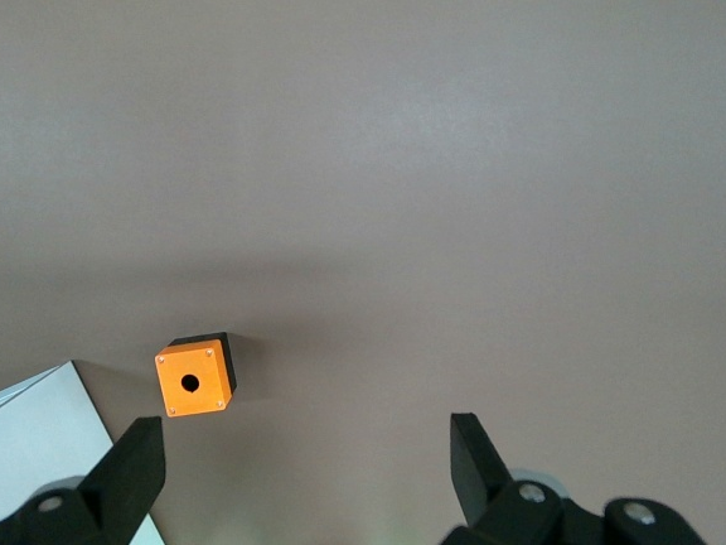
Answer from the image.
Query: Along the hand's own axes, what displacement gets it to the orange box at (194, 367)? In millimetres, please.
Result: Shift 155 millimetres left, 132 millimetres down and 396 millimetres forward.
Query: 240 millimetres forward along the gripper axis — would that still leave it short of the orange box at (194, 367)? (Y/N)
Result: Y
